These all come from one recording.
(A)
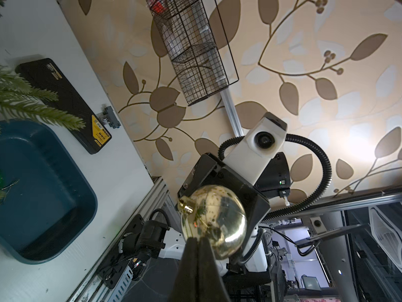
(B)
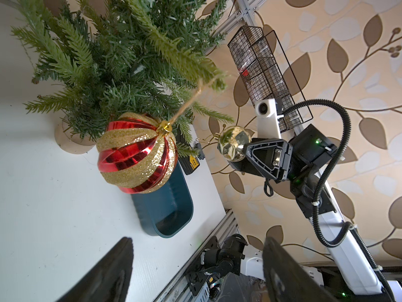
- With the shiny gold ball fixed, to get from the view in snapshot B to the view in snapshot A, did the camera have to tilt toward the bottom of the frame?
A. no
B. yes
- A. no
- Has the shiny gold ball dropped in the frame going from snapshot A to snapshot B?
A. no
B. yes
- A. no
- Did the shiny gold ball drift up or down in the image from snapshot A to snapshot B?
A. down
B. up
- B. up
